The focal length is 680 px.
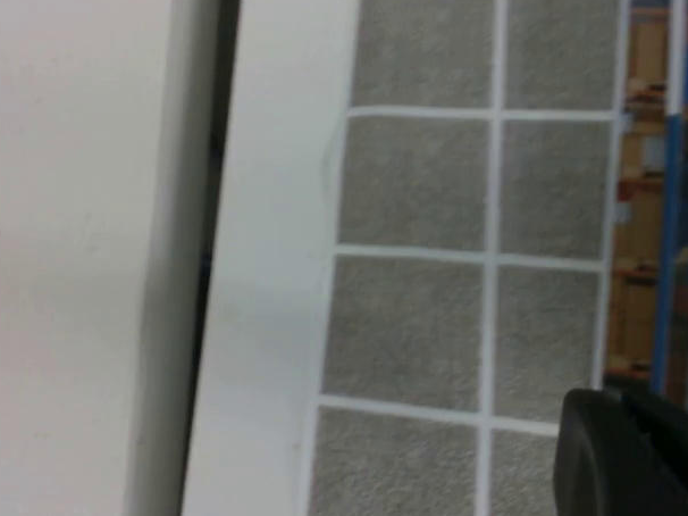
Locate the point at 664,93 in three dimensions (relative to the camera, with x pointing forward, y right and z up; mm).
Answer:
(182, 84, 43)

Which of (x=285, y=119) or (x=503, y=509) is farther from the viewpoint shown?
(x=285, y=119)

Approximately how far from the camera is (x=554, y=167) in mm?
184

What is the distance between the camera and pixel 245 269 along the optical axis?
197 millimetres

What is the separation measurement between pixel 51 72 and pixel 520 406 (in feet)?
0.617

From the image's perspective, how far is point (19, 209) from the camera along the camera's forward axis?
0.728ft

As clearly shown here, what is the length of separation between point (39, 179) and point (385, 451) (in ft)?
0.466

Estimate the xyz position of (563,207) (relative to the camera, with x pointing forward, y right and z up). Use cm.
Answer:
(18.0, 5.7, 1.3)

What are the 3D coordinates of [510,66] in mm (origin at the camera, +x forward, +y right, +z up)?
(196, 47, 54)

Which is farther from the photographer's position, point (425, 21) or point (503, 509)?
point (425, 21)

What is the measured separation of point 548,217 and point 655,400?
0.082 m

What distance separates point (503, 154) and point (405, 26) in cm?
5.2

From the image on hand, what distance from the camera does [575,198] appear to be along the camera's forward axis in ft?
0.590

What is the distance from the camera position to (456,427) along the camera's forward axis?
169 mm

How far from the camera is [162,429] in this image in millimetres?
191

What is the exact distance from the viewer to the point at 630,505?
7.6cm

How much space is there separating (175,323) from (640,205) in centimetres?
13.1

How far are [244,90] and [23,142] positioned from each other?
0.078m

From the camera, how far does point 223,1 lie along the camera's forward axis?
23.2 cm

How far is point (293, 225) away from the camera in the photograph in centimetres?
19.6
